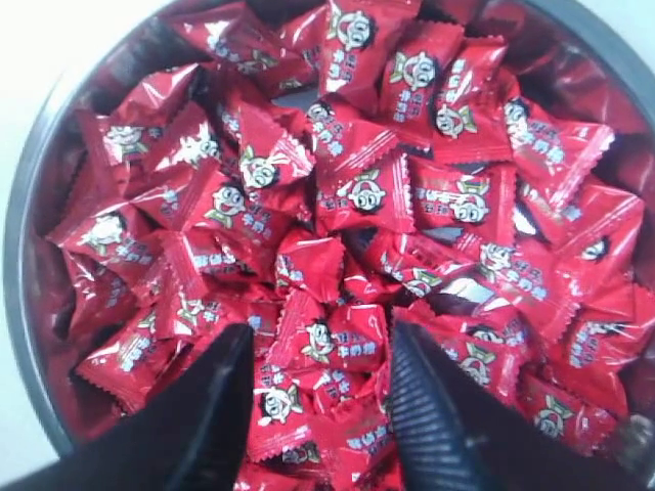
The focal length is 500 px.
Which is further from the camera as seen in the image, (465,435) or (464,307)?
(464,307)

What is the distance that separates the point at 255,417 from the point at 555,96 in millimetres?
154

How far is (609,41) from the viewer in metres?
0.143

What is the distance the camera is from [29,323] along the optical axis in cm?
18.6

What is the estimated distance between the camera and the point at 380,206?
178 mm

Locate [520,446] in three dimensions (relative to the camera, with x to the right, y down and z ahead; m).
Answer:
(0.027, 0.030, 0.070)

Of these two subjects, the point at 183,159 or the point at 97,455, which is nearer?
the point at 97,455

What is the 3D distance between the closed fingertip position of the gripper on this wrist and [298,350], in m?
0.060

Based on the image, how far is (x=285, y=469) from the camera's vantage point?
188 mm

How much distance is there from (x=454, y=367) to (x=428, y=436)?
0.53 inches

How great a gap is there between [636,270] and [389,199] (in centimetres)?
8.4

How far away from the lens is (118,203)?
18.5 cm

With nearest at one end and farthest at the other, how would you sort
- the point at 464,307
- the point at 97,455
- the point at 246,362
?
the point at 97,455, the point at 246,362, the point at 464,307

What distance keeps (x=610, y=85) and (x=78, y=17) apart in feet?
0.648

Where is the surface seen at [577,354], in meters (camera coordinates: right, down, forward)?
(0.086, 0.044, 0.173)

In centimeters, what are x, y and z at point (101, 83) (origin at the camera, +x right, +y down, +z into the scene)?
(-7.7, -4.9, 17.6)

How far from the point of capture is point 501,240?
0.173 meters

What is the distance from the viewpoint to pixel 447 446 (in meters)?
0.076

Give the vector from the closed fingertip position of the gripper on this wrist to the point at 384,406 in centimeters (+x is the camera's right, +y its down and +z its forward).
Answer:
(2.1, 3.1, 5.4)

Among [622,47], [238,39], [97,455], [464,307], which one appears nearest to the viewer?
[97,455]

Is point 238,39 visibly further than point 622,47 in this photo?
Yes

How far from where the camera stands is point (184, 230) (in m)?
0.181

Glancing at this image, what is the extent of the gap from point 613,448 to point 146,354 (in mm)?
171

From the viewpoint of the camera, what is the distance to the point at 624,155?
157mm

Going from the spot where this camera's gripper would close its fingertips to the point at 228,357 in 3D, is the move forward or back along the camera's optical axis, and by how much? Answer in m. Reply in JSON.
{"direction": "back", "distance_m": 0.024}

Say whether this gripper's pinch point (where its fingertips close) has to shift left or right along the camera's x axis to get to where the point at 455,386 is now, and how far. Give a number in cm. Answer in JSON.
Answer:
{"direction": "right", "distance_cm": 2.3}

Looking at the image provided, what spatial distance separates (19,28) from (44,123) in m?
0.068
